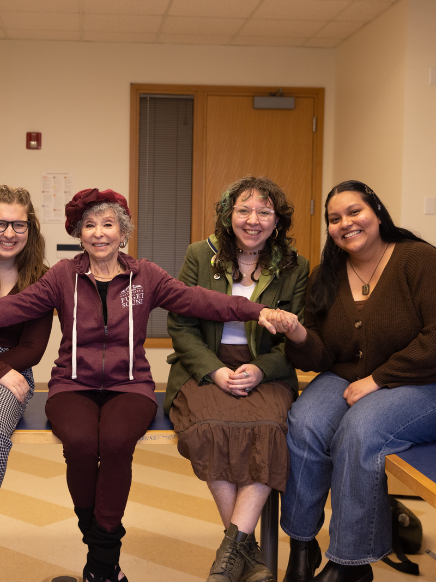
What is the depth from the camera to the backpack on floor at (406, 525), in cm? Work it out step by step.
Edges: (389, 496), (417, 574)
Physical size parallel to the image plane ~ 32.1 cm
Size in the image = sqrt((417 - 389)**2 + (574 - 496)**2) = 83 px
Focal length ~ 640 px
Depth = focal length * physical size / size in the image = 640 * 32.1 / 83 = 247.5 cm
